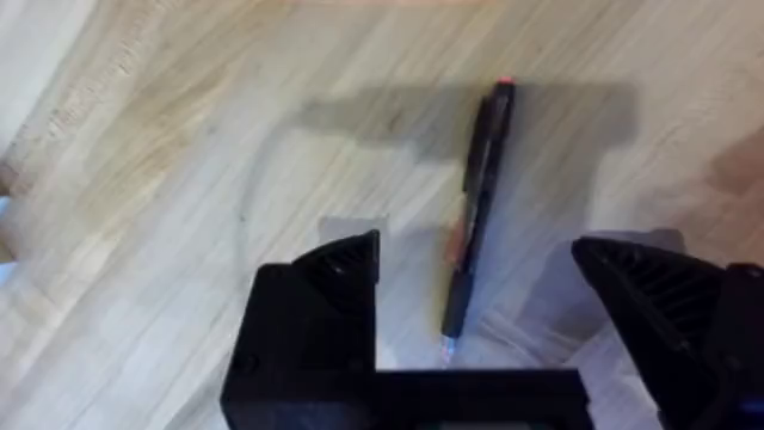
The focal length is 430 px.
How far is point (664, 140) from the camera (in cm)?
20.4
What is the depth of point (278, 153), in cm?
23.6
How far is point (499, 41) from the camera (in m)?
0.212
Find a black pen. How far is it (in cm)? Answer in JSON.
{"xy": [497, 103], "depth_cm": 20.6}
